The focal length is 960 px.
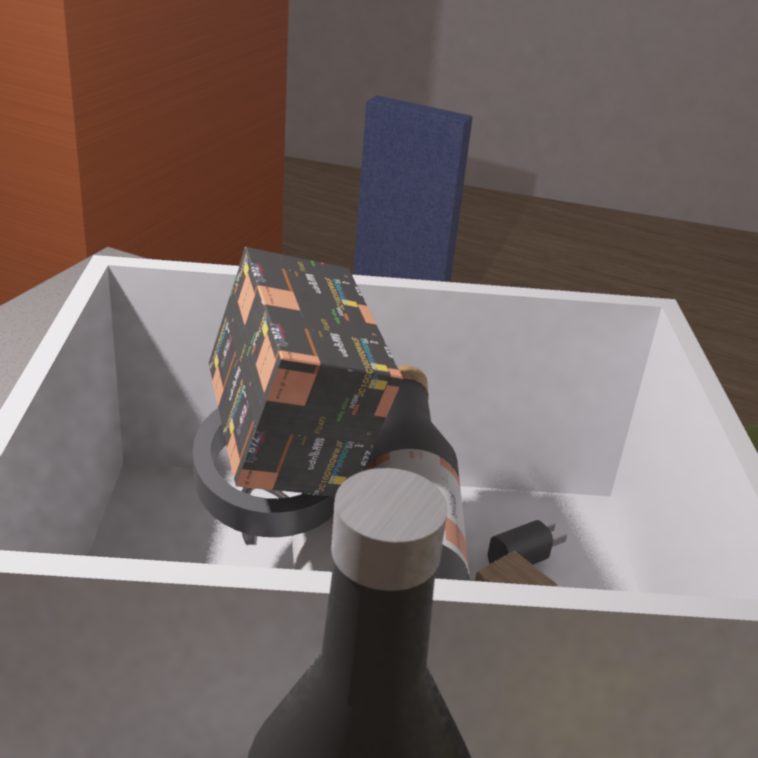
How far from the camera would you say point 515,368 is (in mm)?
683

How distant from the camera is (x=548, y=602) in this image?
411mm

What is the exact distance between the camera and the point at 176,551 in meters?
0.657

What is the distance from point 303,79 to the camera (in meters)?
3.828

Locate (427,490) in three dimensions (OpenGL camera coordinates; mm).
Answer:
(13, -30, -261)

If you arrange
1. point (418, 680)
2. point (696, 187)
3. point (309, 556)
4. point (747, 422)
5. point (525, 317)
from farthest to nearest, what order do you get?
point (696, 187)
point (747, 422)
point (525, 317)
point (309, 556)
point (418, 680)

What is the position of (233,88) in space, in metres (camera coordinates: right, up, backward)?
(-0.243, 0.485, -1.604)

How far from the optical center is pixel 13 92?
4.256 ft

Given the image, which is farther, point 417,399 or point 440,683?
point 417,399

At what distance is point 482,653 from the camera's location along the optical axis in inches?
16.72

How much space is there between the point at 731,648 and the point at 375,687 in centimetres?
21.9

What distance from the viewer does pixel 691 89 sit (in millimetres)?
3510

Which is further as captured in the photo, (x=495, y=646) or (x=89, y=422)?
(x=89, y=422)

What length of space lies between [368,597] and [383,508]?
0.080 ft

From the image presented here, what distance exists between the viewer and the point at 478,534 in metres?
0.696

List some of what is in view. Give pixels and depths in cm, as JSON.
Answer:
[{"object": "box", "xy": [299, 375], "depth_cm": 48.3}]

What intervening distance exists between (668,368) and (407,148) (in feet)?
6.439

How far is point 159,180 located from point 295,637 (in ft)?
3.899
